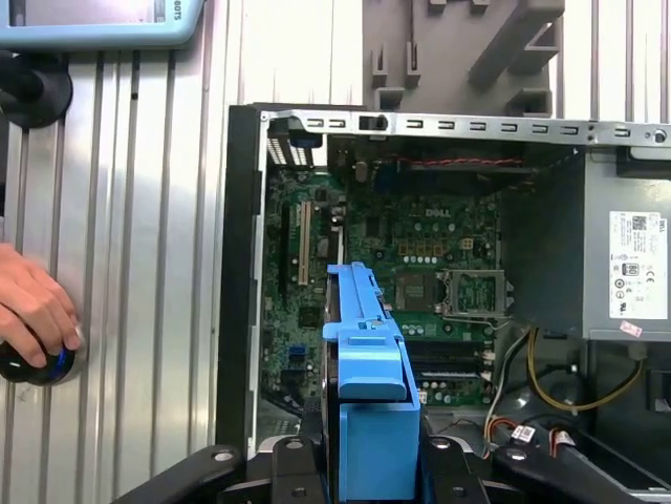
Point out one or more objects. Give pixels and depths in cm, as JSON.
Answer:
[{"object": "grey power supply", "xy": [629, 261], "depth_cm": 29.9}, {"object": "motherboard", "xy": [419, 261], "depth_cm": 43.2}]

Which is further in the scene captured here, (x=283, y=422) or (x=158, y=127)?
(x=158, y=127)

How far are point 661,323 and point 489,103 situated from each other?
279mm

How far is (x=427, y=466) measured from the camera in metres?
0.103

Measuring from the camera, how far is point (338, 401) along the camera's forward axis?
0.117 meters

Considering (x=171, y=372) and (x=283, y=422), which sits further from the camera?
(x=171, y=372)

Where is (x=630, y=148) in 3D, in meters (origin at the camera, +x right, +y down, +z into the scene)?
(0.211, -0.076, 0.291)

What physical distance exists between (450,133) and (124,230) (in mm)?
360

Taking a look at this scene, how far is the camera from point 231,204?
28.2 cm

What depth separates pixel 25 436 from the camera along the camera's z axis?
447mm

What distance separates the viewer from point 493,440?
0.410 meters

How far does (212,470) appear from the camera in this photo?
0.100 metres

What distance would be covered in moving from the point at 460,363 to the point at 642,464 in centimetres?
16.8

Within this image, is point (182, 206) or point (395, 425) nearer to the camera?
point (395, 425)

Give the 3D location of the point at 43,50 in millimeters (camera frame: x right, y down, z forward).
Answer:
(-316, -224, 449)

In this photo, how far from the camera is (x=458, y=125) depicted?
0.937 feet

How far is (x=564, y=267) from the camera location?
323 mm

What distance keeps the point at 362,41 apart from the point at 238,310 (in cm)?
34.3
